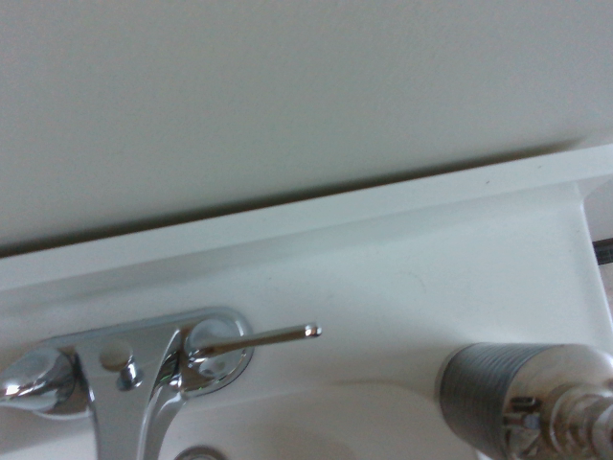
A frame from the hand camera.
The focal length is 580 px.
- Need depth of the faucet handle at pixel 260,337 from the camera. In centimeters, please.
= 30.2
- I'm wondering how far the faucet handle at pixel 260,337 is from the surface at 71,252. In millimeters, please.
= 115
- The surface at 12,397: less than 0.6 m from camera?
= Yes.
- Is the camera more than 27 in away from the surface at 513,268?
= No.
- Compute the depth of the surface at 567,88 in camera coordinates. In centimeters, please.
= 26.8
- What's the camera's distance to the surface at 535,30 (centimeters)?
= 20.9
